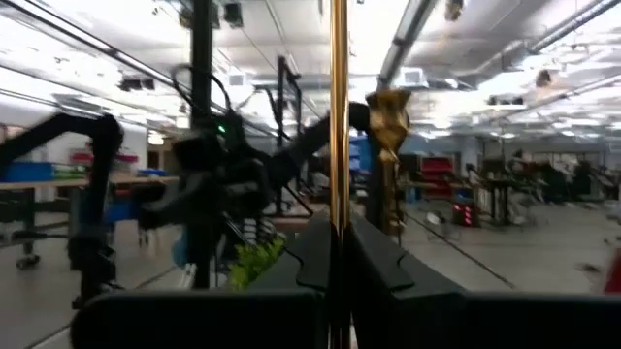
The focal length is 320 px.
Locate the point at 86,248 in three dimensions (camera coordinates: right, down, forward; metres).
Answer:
(-0.471, 0.161, 0.661)

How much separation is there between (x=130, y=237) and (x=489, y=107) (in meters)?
6.01

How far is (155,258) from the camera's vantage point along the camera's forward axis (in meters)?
3.68

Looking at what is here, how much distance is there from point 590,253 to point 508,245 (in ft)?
2.96

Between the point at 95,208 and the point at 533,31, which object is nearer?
the point at 95,208

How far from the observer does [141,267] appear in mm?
3381

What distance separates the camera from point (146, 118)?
5137mm

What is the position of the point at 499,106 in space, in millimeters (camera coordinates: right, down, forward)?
(3152, -1105, 5182)

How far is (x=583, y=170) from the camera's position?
5.14m

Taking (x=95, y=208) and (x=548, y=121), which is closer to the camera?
(x=95, y=208)

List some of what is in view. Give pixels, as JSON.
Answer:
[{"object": "candle stick holder", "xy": [338, 107]}]

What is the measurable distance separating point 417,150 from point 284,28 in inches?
120.64

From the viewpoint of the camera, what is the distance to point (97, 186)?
68.9 centimetres

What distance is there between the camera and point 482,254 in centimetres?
390.9

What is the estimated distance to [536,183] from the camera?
5.27 meters

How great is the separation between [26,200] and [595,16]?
6.30 meters

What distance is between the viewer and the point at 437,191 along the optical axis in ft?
18.05

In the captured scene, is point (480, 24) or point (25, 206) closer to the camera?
point (25, 206)
